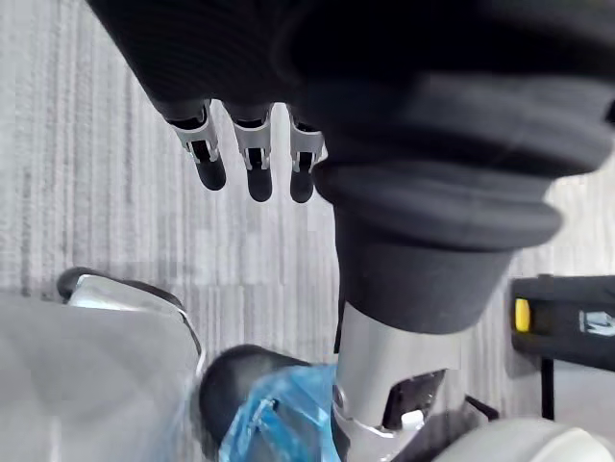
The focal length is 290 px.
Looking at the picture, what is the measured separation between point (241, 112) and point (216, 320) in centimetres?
53.7

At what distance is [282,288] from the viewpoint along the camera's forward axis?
641 mm

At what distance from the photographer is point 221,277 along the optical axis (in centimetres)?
57.2

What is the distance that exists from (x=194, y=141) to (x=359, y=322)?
0.384 feet

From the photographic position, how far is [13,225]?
422 millimetres

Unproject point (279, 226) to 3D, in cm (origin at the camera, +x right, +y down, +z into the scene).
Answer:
(-7.8, -2.9, 64.3)

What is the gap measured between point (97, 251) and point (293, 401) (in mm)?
391

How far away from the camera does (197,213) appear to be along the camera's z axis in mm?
555

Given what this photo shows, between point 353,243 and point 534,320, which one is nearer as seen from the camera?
point 353,243

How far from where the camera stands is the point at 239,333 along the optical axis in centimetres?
58.6

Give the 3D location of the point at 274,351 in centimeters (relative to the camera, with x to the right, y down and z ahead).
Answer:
(-8.6, 24.0, 62.3)

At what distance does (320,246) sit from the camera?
69.9cm

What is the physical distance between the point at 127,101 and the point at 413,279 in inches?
24.19

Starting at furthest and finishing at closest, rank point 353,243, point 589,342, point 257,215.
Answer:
point 589,342
point 257,215
point 353,243

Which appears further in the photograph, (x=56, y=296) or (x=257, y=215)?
(x=257, y=215)

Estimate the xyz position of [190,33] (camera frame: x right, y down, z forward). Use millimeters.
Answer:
(-24, -40, 57)

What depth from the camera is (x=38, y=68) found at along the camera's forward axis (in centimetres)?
44.6

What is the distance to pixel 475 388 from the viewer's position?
1053 mm

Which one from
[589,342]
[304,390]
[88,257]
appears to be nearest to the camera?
[304,390]

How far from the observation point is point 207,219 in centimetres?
56.3

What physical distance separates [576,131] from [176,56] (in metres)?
0.07

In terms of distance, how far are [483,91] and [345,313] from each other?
5.3 cm

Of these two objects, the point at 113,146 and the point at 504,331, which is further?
the point at 504,331
